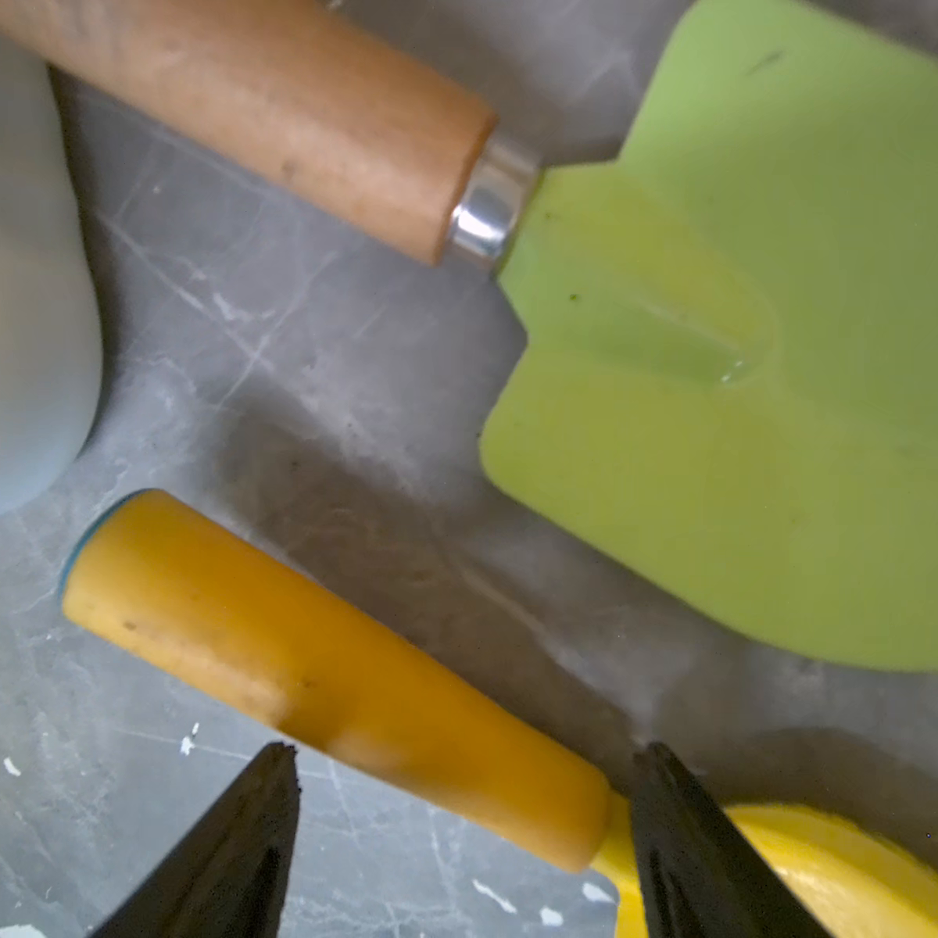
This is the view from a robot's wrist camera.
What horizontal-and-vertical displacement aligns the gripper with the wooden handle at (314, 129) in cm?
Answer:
left by 1.9 cm; up by 9.5 cm
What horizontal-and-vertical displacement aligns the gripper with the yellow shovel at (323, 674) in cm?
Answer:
left by 2.1 cm; up by 2.0 cm
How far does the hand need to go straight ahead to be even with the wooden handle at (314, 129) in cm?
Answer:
2.1 cm
